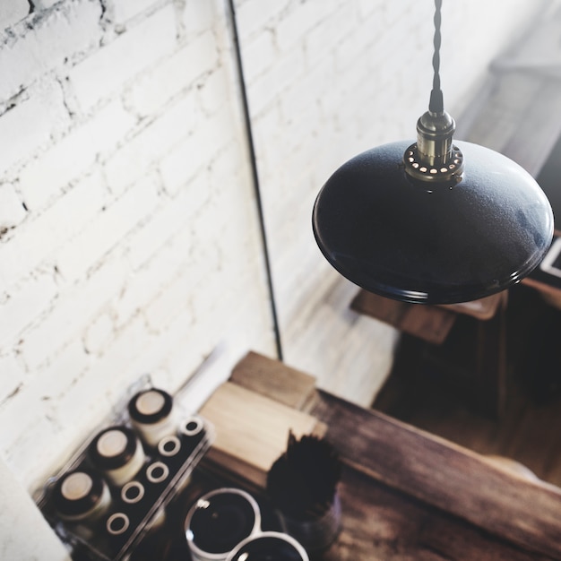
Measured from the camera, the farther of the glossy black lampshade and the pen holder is the pen holder.
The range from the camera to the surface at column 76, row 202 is 1.34 m.
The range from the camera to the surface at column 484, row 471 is 1.65 m.
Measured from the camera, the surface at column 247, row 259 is 1.79 m away.
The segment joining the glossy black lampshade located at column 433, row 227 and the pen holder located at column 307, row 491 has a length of 0.57 m.
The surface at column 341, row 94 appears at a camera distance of 1.84 m.
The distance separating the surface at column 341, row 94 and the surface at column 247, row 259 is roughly 0.36 m.
